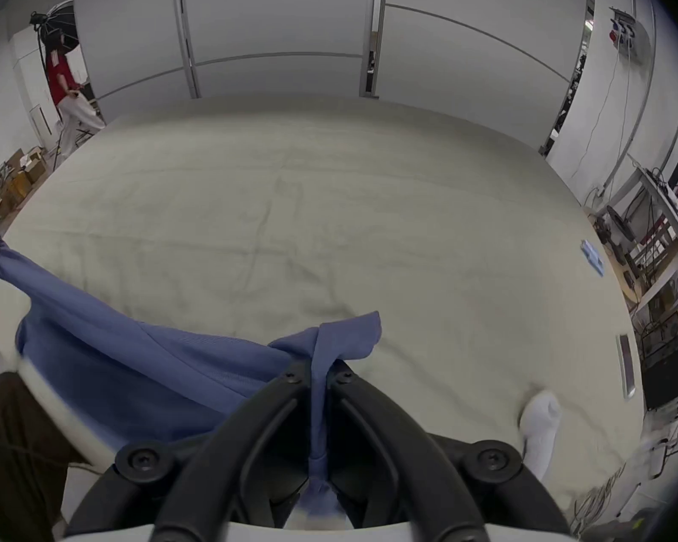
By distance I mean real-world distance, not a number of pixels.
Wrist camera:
the spot at <430, 150> ↔ the spot at <170, 234> distance:
60 cm
the spot at <301, 52> depth:
87 cm
depth at the spot at <491, 313>:
30 cm
